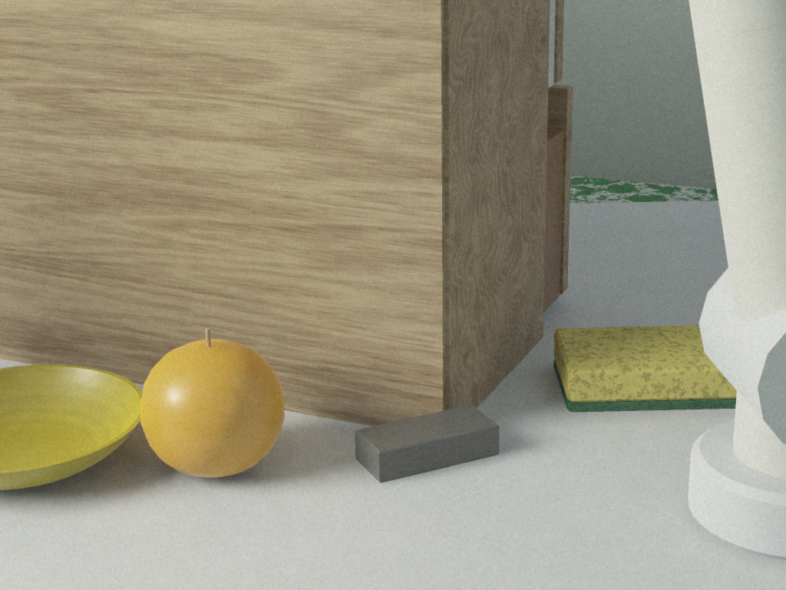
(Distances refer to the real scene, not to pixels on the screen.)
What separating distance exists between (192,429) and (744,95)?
32.1cm

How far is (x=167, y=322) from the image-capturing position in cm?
86.9

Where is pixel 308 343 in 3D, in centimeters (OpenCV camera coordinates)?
(-4.9, 2.8, 83.1)

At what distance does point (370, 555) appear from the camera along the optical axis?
695mm

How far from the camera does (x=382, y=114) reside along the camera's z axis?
2.503 ft

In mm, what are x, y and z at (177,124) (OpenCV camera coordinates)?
(-124, -98, 819)

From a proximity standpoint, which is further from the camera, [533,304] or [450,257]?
[533,304]

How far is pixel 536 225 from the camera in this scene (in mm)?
911

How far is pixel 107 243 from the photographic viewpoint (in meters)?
0.869

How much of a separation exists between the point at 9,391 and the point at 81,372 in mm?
44

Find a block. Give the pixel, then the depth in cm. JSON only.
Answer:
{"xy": [426, 442], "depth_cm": 76.8}

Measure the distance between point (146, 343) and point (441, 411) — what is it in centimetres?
20.0

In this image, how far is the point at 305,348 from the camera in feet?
2.732

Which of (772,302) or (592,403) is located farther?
(592,403)

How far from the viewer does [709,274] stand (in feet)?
3.506

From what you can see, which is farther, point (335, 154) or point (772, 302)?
point (335, 154)

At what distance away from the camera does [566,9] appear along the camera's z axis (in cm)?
379.6
